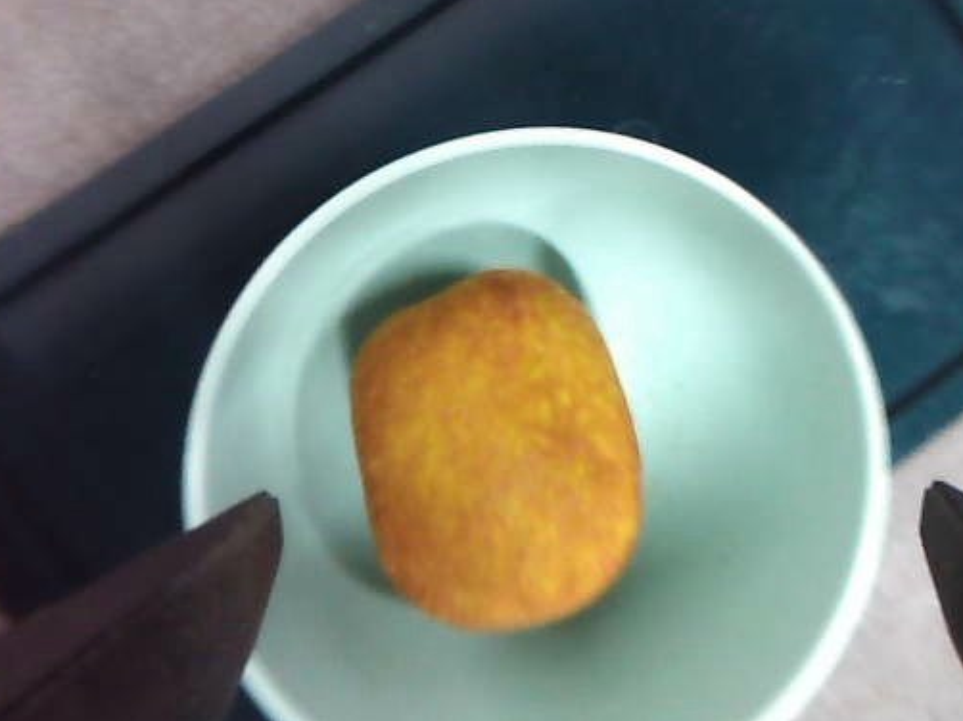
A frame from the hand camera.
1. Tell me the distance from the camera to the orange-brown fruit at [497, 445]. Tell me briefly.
I'd say 16.1 centimeters.
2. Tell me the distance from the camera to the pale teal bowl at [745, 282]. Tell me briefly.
I'd say 17.8 centimeters.
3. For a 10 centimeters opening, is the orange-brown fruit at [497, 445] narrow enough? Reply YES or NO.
YES
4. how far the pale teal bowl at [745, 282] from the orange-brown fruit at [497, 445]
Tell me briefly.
Looks like 6.0 centimeters.
